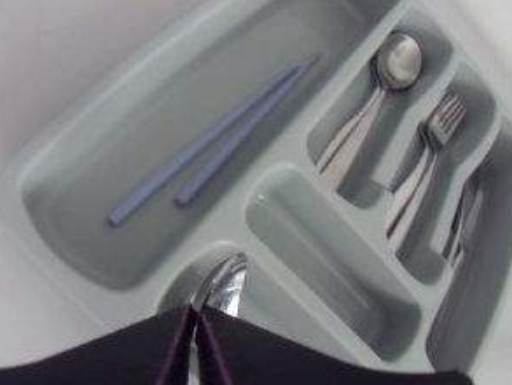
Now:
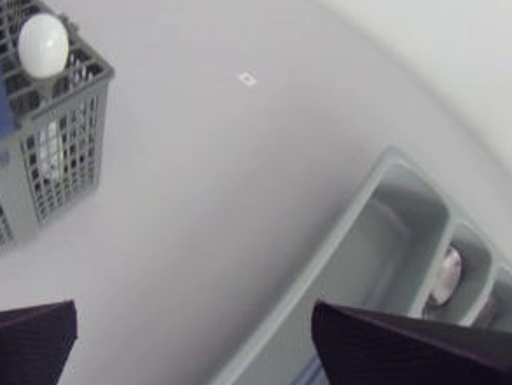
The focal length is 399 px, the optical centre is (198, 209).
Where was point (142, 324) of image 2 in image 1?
[71, 41]
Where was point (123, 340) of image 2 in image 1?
[49, 53]
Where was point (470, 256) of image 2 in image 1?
[429, 47]
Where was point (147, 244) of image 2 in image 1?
out of view
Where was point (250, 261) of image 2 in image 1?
[190, 4]
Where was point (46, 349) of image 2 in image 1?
on the gripper
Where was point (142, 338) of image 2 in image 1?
[69, 53]
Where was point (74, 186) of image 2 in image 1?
out of view
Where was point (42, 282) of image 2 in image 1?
out of view
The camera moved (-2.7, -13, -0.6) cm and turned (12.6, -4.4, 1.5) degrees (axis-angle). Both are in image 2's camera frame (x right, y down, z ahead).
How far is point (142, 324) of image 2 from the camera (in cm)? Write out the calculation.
In image 1: (71, 41)
Lens distortion: too large to triangulate
Depth by eye ≈ 25.9 cm
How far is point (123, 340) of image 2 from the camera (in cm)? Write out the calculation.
In image 1: (49, 53)
Lens distortion: too large to triangulate
Depth by eye ≈ 25.1 cm
